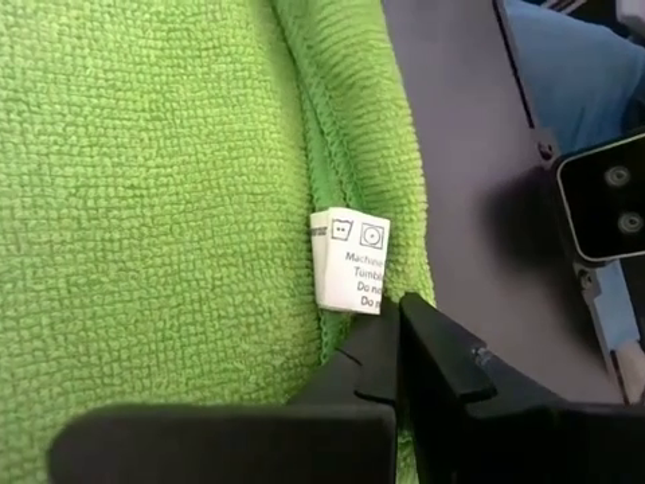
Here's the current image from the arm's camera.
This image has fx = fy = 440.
Q1. How far off is pixel x=470, y=49 from whoever took this picture?
A: 16.3 in B: 27.9 in C: 9.5 in D: 5.6 in
A1. D

Q2. Depth reading at the tag at pixel x=352, y=262?
A: 3.7 in B: 7.6 in
A2. A

Q3. How much distance lies between pixel x=456, y=299 and the tag at pixel x=352, y=262, point to point?
A: 1.0 in B: 2.6 in C: 4.3 in D: 1.6 in
A3. D

Q4. Is it more than 2 in from the camera to pixel x=55, y=79?
A: Yes B: No
A4. A

Q5. Find the depth of pixel x=461, y=139.
A: 10.4 in B: 2.5 in C: 5.2 in D: 21.1 in
A5. C

Q6. How far is pixel x=456, y=299 from where the picture was taken?
A: 3.0 in B: 4.7 in
A6. B

Q7. Distance of pixel x=461, y=139 relative to pixel x=515, y=86?
A: 2.9 in B: 1.7 in
A7. B

Q8. Give me the range from the camera to pixel x=32, y=24.
A: 2.3 in B: 3.5 in
A8. B

